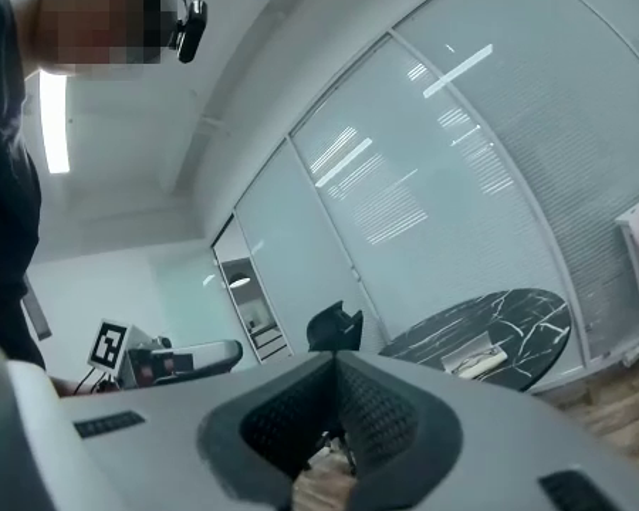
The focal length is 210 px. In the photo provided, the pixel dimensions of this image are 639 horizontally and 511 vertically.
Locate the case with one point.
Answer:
(484, 355)

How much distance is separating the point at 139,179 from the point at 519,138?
4.21 metres

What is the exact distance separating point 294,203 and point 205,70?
1775 mm

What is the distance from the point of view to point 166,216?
109.80 inches

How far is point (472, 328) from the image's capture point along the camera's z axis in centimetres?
70.2

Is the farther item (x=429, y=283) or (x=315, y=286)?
(x=315, y=286)

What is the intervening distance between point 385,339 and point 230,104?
2992 millimetres

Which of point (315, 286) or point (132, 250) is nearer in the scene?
point (315, 286)

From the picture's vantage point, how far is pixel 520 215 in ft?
2.50

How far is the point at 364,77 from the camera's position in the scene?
3.750ft

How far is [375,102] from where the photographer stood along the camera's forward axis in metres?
1.14

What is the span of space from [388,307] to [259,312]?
6.911ft

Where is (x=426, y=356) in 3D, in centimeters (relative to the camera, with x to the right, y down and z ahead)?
(39.4, 38.3, 70.5)

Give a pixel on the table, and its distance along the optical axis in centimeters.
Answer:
(504,314), 63.8 centimeters

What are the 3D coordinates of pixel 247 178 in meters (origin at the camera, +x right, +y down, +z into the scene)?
(-0.741, -0.788, 2.063)

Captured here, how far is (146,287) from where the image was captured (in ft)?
7.01

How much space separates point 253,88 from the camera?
1.89 meters

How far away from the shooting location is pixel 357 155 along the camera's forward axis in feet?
4.23

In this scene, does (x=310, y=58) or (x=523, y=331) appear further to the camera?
(x=310, y=58)
